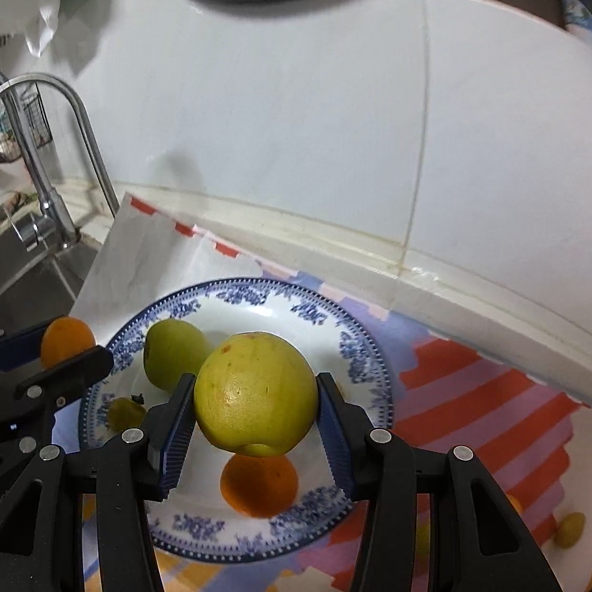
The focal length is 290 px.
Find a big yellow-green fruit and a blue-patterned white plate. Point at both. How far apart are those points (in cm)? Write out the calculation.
Big yellow-green fruit: pixel (255, 393), depth ≈ 9.8 cm
Blue-patterned white plate: pixel (194, 524), depth ≈ 12.9 cm
Offset in the image plane ≈ 10.2 cm
Depth offset = 12.9 - 9.8 = 3.1 cm
Total distance = √(offset in the image plane² + depth offset²) = √(10.2² + 3.1²) = 10.7 cm
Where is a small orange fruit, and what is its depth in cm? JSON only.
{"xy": [67, 337], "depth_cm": 12.9}
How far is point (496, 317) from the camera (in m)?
0.162
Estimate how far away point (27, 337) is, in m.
0.125
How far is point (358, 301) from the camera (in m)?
0.232
